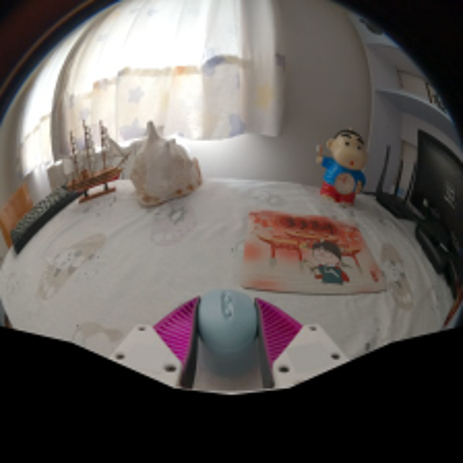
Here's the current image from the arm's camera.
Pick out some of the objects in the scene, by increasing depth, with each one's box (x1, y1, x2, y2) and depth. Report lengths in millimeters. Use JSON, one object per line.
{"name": "cartoon boy figurine", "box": [312, 242, 349, 285], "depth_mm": 253}
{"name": "red mouse pad", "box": [242, 211, 387, 294], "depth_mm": 281}
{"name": "wooden model ship", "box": [66, 122, 130, 203], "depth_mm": 348}
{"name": "white conch shell", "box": [130, 122, 203, 207], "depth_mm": 353}
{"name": "cartoon boy figurine", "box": [316, 128, 368, 205], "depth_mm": 404}

